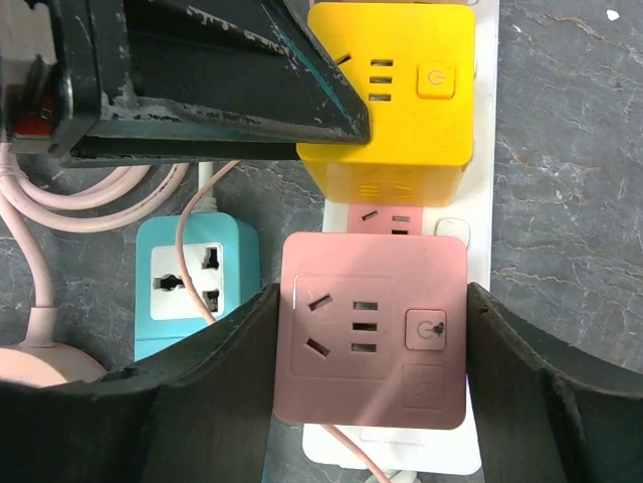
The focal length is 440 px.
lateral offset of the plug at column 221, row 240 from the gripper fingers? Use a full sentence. The side-to-side move that centers the gripper on the plug at column 221, row 240 is 7.0cm left.
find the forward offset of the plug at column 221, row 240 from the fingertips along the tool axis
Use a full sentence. Projected onto the approach axis, the distance from the fingertips to the plug at column 221, row 240 comes to 4.5cm.
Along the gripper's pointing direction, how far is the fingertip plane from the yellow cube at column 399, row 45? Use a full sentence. Looking down the gripper's axis, the fingertips are behind the yellow cube at column 399, row 45 by 6.4cm.
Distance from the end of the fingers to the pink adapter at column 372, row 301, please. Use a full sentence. The gap between the jaw tips and the pink adapter at column 372, row 301 is about 1.6cm.
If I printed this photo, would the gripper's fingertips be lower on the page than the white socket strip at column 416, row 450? No.
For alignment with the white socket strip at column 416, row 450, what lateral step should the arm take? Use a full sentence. Relative to the jaws, the side-to-side position of the white socket strip at column 416, row 450 is 1.9cm right.
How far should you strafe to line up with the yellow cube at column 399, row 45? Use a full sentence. I need to move sideways to line up with the yellow cube at column 399, row 45, and the move is 0.9cm right.
